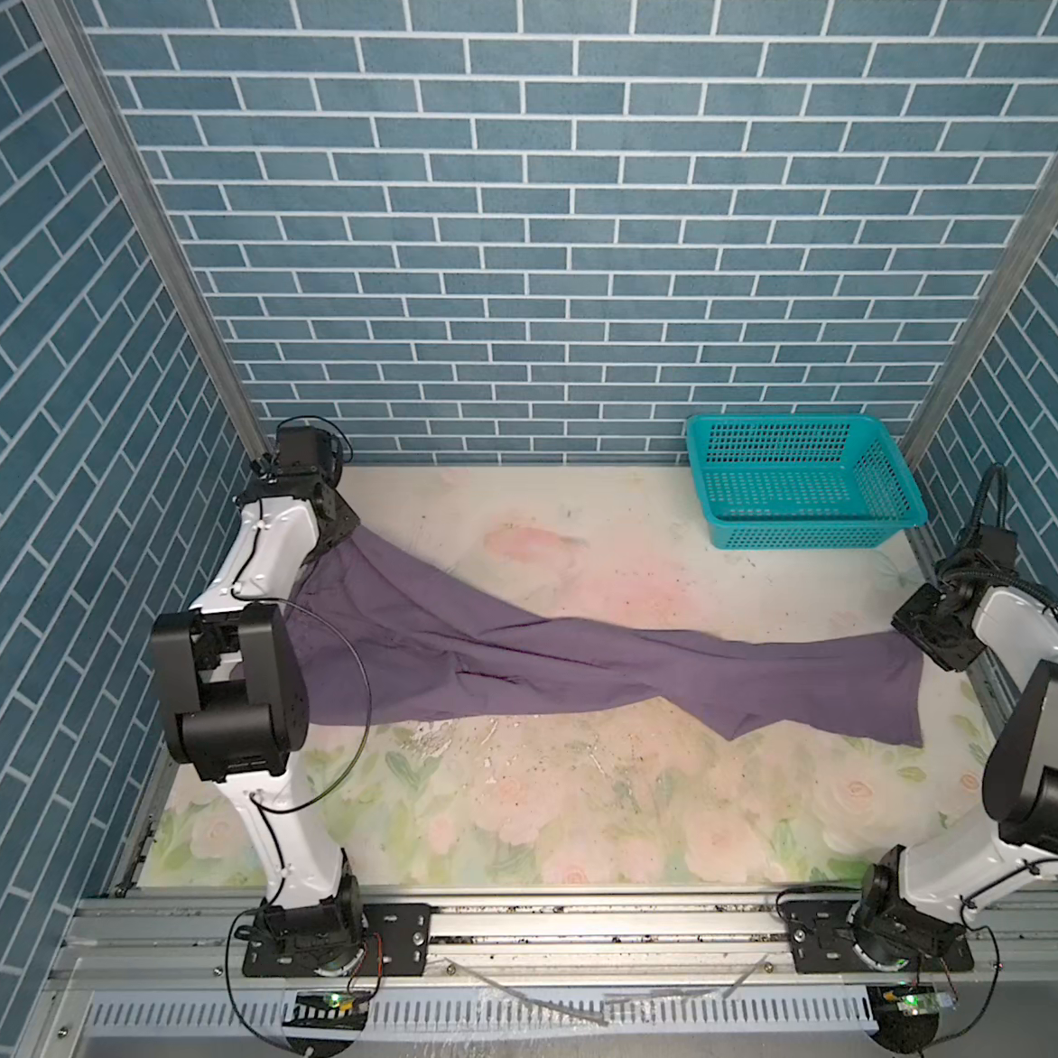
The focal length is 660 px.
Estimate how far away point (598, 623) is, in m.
1.020
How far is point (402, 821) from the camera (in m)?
0.835
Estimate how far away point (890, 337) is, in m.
1.061
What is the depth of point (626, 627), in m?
1.030
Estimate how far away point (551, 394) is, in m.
1.149
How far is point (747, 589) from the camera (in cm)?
107.8
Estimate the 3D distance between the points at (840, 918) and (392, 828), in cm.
54.2
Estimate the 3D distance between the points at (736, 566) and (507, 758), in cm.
48.1
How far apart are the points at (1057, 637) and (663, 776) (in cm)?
48.8
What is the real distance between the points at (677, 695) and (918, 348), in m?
0.685
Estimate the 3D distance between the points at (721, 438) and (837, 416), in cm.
20.5
